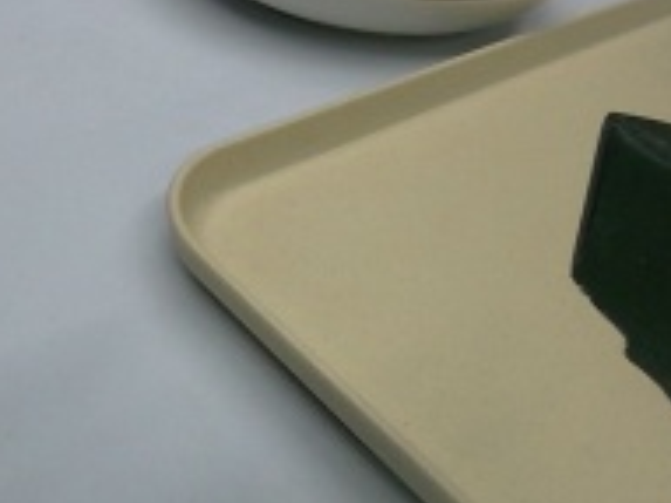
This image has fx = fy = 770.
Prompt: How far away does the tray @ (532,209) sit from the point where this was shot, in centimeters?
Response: 23.1 cm

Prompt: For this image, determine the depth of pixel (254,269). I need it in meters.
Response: 0.189 m

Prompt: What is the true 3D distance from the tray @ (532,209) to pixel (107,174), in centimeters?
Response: 12.3 cm

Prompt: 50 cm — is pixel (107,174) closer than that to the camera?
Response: Yes

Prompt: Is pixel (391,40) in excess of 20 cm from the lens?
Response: Yes

